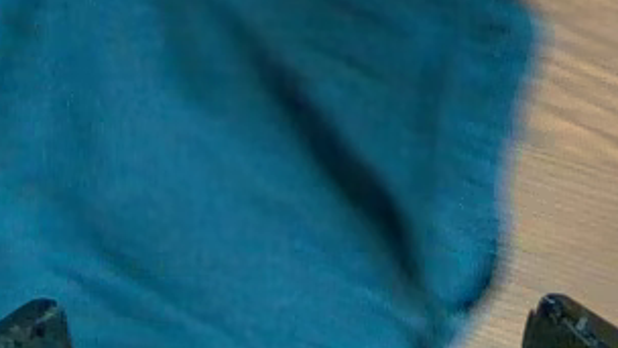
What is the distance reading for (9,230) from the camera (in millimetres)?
331

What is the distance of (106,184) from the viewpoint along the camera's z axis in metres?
0.331

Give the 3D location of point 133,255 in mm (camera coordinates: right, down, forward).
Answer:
(-87, 40, 332)

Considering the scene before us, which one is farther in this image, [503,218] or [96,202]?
[503,218]

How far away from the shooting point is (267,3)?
0.349 m

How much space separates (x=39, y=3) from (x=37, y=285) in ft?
0.468

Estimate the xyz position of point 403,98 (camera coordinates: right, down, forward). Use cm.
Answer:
(5.1, -4.1, 35.6)

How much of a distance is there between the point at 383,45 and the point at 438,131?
2.18 inches

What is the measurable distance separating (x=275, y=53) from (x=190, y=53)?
4.5 cm

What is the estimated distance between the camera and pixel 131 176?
1.092 feet

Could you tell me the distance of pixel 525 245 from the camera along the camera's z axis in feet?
1.214

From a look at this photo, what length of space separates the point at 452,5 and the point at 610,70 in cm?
9.9

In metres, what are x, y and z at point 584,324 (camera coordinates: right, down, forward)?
(0.035, 0.019, 0.086)

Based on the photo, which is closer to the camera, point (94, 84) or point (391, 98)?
point (94, 84)

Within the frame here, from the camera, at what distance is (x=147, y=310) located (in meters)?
0.335

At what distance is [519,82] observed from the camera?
1.200ft

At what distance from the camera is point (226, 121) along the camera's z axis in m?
0.345

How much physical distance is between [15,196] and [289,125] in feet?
0.470

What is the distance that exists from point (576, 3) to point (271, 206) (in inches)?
8.12

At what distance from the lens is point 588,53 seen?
1.211 ft

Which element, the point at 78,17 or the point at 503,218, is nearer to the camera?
the point at 78,17
